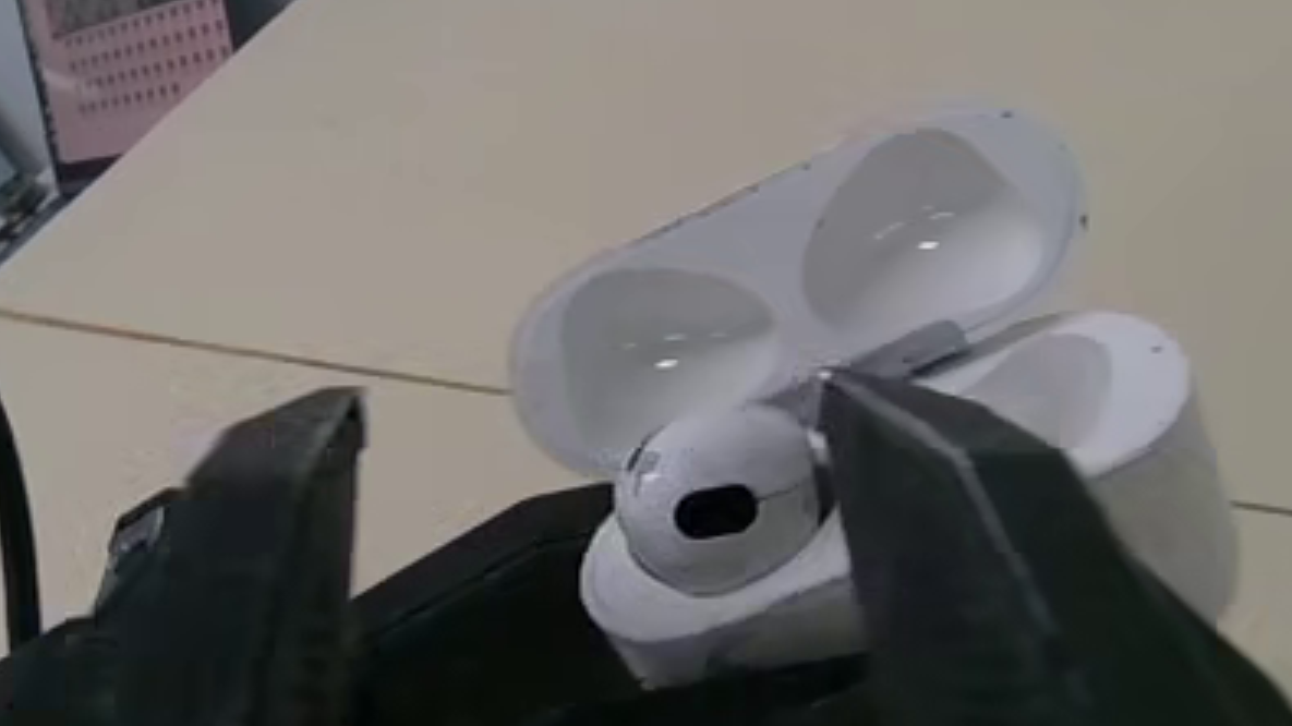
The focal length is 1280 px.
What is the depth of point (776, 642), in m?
0.101
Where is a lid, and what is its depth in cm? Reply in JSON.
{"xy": [946, 217], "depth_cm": 11.1}
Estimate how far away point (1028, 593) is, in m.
0.068
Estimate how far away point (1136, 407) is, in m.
0.093
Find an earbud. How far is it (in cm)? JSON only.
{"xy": [721, 505], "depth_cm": 10.5}
